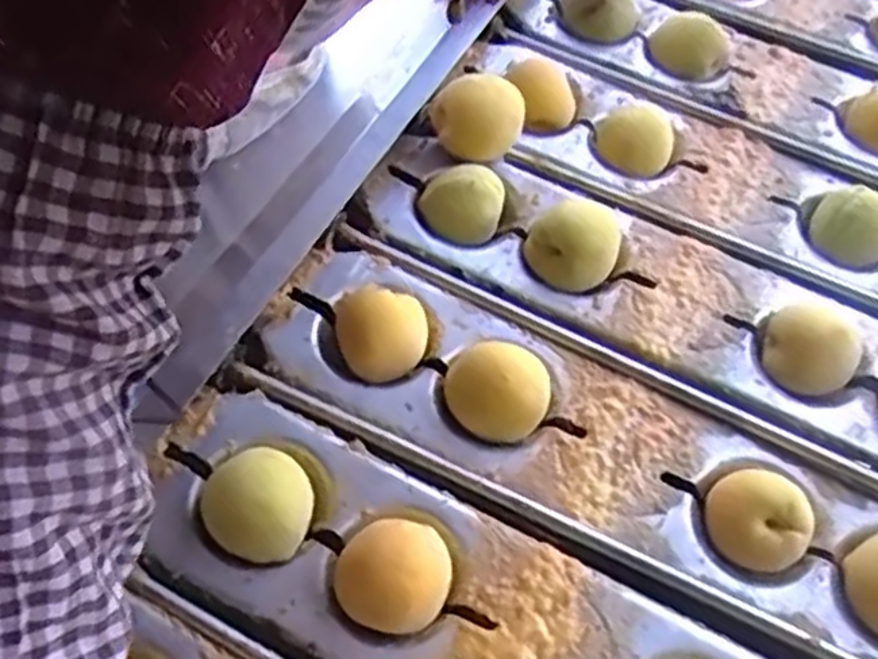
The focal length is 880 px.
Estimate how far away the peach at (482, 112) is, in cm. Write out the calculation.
Endpoints: (427, 114), (525, 114)
Actual size ≈ 7.8 cm
Size in the image = 525 − 427 = 98 px
Depth = focal length × actual size ÷ size in the image = 880 × 7.8 ÷ 98 = 70.0 cm
